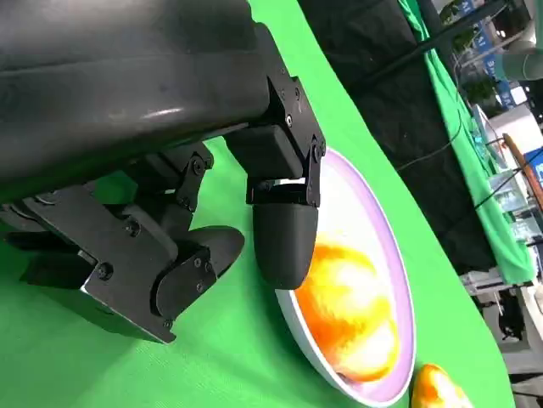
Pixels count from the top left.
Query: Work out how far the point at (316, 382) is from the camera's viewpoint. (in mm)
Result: 208
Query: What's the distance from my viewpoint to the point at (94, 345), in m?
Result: 0.12
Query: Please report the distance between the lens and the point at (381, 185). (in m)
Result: 0.45
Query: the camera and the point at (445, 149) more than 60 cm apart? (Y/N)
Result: Y
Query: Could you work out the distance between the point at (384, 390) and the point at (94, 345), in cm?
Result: 20
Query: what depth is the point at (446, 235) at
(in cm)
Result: 90
